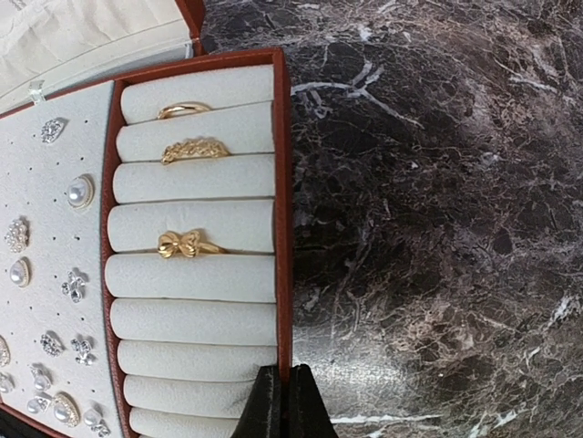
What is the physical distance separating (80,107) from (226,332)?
9.9 centimetres

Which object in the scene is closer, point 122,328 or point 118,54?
point 122,328

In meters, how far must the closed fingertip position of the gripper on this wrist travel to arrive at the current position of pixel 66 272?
0.086

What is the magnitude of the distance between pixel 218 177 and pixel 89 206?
0.160ft

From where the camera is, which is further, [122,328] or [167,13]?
[167,13]

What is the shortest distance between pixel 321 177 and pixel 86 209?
13.2 centimetres

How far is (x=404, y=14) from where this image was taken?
0.183 metres

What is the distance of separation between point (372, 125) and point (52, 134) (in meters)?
0.173

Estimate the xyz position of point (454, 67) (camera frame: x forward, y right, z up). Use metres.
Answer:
(0.177, 0.119, 0.105)

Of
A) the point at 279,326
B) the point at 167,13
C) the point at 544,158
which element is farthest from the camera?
the point at 544,158

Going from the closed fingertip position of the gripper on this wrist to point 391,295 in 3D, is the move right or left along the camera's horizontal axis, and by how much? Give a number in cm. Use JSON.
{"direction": "right", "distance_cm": 6.5}

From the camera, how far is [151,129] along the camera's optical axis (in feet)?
0.311

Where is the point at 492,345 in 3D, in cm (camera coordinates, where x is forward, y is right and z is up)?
(16.5, 14.0, -8.4)

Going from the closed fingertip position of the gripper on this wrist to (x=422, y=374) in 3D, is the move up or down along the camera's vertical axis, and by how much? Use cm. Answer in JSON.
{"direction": "down", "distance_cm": 4.8}

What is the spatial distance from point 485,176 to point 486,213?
0.024 m

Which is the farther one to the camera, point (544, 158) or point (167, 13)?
point (544, 158)

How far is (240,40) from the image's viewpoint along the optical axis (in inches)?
7.83

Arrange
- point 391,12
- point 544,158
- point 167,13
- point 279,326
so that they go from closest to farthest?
point 279,326 → point 167,13 → point 544,158 → point 391,12

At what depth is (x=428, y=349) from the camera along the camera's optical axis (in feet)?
0.563

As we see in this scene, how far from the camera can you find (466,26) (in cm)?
17.6

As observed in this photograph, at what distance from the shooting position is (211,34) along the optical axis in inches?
8.00

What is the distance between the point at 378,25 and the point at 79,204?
0.700 ft

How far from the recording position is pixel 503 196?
169 millimetres

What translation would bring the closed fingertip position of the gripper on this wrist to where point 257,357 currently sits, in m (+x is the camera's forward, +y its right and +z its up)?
(-0.006, -0.008, 0.011)

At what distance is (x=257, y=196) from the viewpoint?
90 mm

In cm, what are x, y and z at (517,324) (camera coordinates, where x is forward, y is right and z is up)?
(16.2, 16.0, -7.1)

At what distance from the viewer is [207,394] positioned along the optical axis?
87 mm
